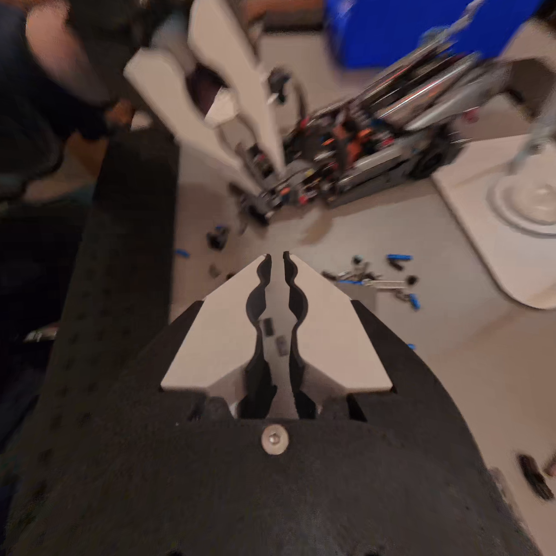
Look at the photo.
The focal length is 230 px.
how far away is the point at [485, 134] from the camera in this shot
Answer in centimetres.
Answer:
Roughly 32.3 cm from the viewpoint.
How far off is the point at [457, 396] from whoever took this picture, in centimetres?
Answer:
Roughly 19.1 cm from the viewpoint.
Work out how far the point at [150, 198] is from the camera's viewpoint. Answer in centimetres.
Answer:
Approximately 27.5 cm.
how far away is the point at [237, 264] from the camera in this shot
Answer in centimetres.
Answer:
Roughly 25.4 cm.
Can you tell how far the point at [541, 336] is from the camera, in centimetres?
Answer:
20.8 cm.
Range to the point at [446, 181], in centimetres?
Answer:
Around 28.6 cm.
